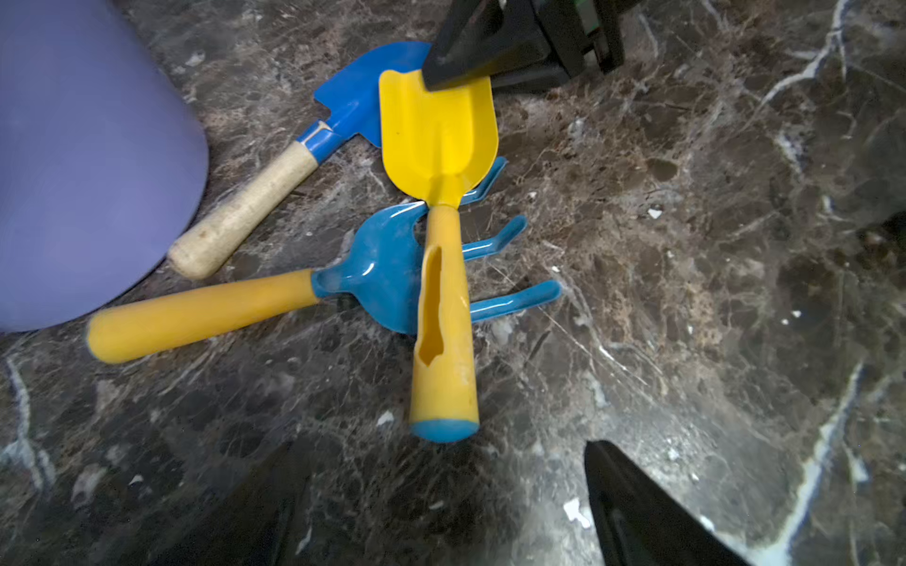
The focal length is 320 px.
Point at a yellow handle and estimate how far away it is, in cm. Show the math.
Pixel: (139, 328)
Edges: (195, 289), (206, 337)
Apparent size = √((206 - 195)² + (337 - 289)²) = 49 px
Actual size ≈ 2.2 cm
Depth = focal length × actual size / apparent size = 320 × 2.2 / 49 = 14.4 cm
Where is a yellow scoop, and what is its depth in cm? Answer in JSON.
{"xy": [439, 128], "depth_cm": 19.3}
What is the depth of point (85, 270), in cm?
14.6
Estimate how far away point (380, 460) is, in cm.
14.4
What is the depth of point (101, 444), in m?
0.150
